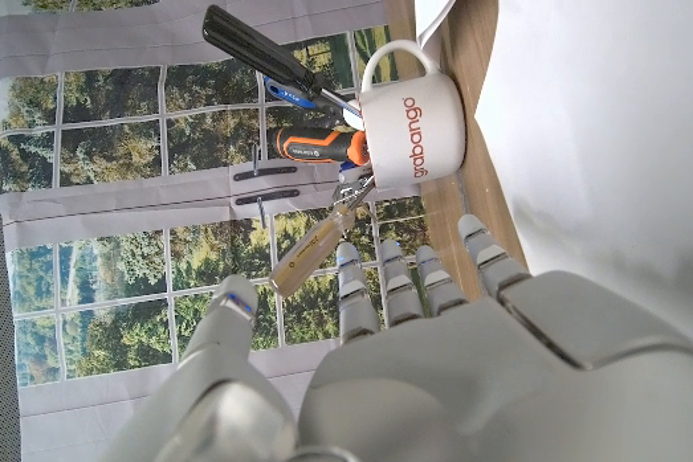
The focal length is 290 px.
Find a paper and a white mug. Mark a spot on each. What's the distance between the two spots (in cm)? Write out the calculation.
Paper: pixel (651, 146), depth ≈ 9.5 cm
White mug: pixel (412, 126), depth ≈ 25.8 cm
Difference in the image plane ≈ 8.4 cm
Depth difference = 25.8 − 9.5 = 16.3 cm
Distance = √(difference in the image plane² + depth difference²) = √(8.4² + 16.3²) = 18.3 cm
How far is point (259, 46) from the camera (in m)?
0.213
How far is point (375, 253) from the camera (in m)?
0.571
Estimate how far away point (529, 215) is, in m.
0.184
